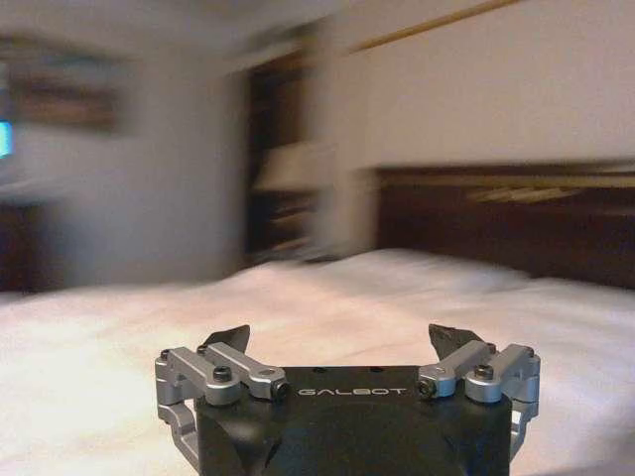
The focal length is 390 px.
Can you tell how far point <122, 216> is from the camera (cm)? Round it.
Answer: 310 centimeters.
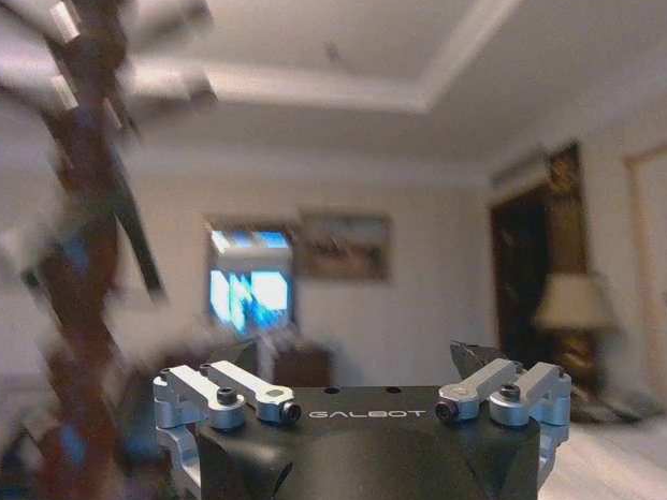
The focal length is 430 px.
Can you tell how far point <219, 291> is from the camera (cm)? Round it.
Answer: 342 centimeters.
